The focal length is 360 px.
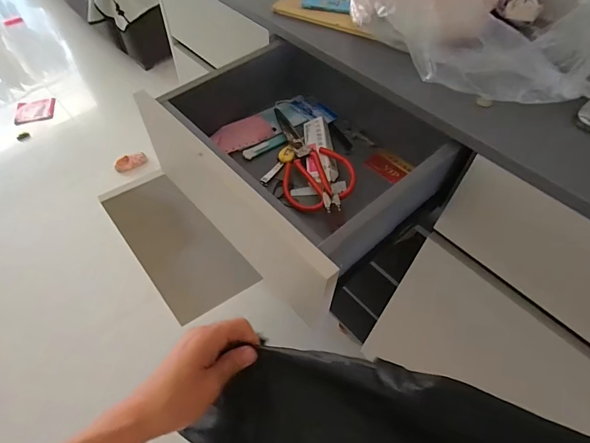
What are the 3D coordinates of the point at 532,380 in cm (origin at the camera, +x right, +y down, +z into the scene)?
(39.5, 26.6, 62.8)

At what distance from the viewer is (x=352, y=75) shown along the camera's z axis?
564 millimetres

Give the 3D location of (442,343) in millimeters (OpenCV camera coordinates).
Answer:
(310, 257, 785)

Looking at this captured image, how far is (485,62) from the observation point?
18.84 inches

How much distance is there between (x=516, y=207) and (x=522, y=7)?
373mm

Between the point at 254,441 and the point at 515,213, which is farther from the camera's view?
the point at 515,213

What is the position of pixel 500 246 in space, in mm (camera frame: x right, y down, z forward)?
(434, 54, 794)

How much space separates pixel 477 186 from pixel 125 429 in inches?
31.84

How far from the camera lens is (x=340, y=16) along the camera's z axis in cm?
62.6

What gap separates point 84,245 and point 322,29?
1.461 meters

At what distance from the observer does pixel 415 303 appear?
2.766 ft

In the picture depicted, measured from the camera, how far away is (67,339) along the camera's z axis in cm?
142.4

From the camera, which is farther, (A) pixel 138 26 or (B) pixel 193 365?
(A) pixel 138 26

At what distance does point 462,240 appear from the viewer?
0.865m

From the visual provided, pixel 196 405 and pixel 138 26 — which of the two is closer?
pixel 196 405

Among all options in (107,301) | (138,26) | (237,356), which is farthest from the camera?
(138,26)

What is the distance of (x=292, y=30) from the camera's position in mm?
638

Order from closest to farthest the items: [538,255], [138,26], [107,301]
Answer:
[538,255], [107,301], [138,26]

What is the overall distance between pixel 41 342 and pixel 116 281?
0.372 m

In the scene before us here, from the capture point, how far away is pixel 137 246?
737 mm

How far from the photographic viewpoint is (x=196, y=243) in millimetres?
782

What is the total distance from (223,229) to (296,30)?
14.58 inches

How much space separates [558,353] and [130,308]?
1440mm
